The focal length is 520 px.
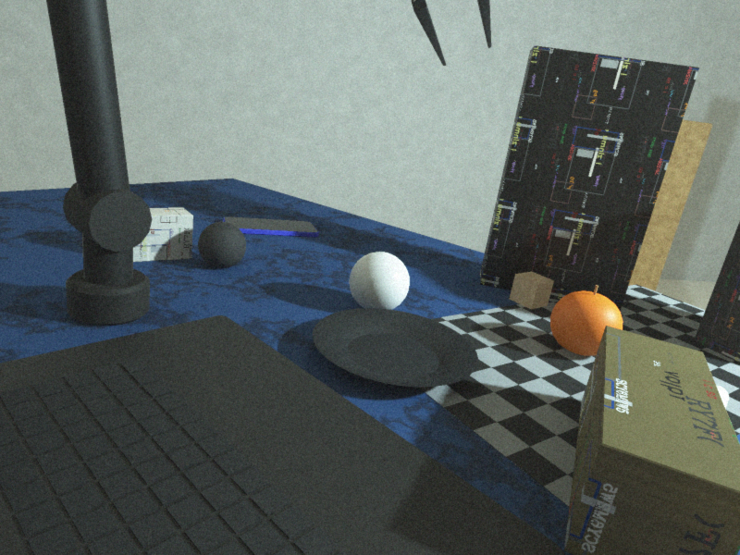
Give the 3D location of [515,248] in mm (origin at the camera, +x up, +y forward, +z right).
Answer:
(39, 706, 196)

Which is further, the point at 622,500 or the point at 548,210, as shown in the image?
the point at 548,210

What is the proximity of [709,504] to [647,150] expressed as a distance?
1.627ft

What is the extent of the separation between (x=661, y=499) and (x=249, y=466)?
0.734 ft

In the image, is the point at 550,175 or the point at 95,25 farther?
the point at 550,175

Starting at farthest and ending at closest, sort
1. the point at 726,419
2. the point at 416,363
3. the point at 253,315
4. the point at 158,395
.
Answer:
the point at 253,315 → the point at 416,363 → the point at 158,395 → the point at 726,419

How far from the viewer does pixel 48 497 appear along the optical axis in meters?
0.27

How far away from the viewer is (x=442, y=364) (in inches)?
18.78

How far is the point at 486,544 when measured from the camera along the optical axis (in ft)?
0.92

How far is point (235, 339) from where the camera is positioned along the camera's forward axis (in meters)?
0.46

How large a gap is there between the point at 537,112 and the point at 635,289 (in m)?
0.35

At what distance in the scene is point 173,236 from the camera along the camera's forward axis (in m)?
0.64

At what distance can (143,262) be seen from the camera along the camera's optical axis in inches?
24.74

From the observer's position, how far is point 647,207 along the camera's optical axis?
660mm

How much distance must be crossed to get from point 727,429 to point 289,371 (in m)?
0.29

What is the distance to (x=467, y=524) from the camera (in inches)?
11.46

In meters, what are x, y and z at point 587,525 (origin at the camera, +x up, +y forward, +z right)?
(-0.136, 0.287, 0.119)

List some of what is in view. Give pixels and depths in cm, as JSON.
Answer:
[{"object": "box", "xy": [653, 455], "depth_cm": 27.0}, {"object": "ball", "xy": [222, 244], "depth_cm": 61.4}]
